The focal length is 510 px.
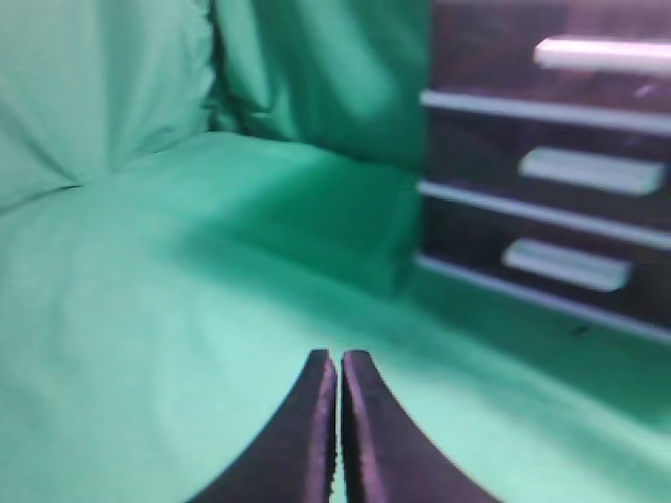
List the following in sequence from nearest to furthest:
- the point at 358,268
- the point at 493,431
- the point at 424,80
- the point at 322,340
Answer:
1. the point at 493,431
2. the point at 322,340
3. the point at 358,268
4. the point at 424,80

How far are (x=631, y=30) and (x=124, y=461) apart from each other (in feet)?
1.636

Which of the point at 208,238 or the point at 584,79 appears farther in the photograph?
the point at 208,238

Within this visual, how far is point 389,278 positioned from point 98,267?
1.153 feet

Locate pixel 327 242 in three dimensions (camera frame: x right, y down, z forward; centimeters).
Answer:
(-1.3, 1.3, 65.7)

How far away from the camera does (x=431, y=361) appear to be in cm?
47.7

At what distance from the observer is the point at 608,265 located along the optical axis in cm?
47.4

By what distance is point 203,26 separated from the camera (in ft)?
3.096

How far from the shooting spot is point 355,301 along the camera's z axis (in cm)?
55.4

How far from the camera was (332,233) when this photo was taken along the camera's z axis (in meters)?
0.676

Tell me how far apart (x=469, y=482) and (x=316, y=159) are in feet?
2.728

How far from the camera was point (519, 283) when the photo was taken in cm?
54.1

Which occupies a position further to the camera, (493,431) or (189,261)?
(189,261)

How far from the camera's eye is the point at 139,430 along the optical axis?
1.367 ft

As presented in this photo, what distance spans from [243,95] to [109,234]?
0.421m

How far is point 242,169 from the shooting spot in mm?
870

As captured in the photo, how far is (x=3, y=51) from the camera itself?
69.4cm

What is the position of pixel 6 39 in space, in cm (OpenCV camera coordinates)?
(-44.3, -25.8, 69.2)

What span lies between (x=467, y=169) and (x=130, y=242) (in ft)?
1.436

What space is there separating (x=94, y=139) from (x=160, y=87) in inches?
5.98

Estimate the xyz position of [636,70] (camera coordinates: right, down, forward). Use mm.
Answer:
(225, -122, 390)

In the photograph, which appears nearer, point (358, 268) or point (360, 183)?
point (358, 268)

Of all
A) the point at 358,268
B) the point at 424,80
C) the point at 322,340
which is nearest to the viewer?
the point at 322,340
